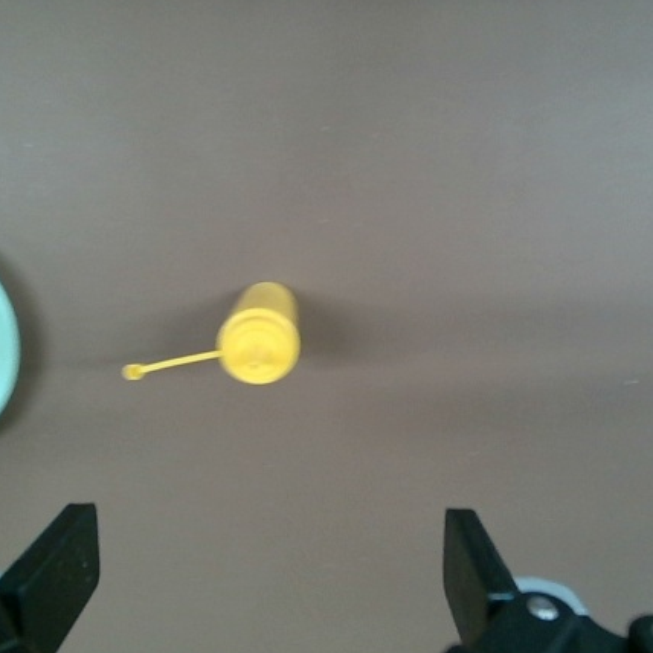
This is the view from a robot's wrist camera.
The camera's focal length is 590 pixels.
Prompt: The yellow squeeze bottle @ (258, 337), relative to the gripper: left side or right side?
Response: Hmm, left.

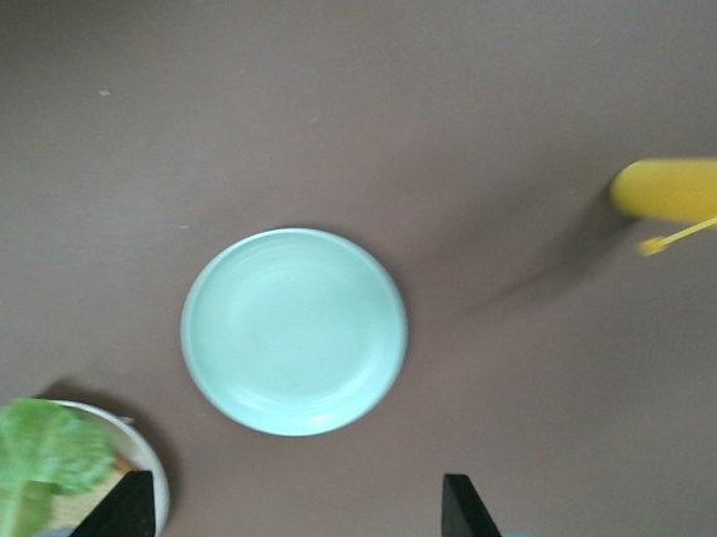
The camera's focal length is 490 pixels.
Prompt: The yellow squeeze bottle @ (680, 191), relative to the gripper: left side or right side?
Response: Hmm, right.

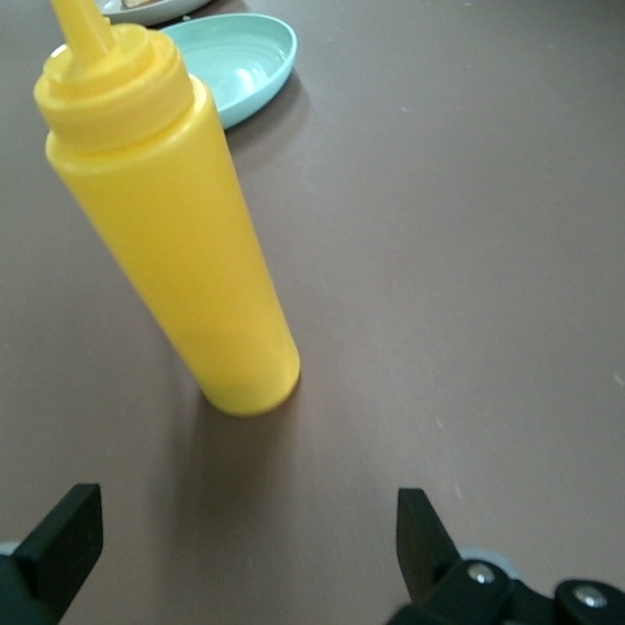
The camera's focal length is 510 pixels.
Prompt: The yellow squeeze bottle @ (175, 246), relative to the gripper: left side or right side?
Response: Hmm, left.

